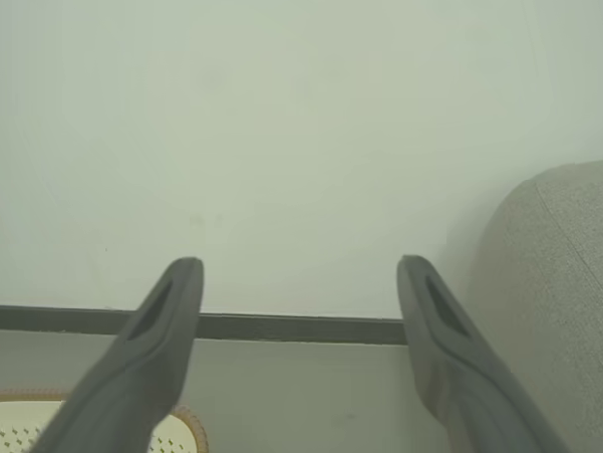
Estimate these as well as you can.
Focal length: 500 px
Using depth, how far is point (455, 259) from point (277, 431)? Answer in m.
0.326m
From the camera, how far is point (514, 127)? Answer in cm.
54.6cm
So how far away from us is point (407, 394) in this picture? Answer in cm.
66.6cm
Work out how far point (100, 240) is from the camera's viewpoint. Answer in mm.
723mm
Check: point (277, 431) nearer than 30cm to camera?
nope
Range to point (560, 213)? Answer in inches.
16.3in
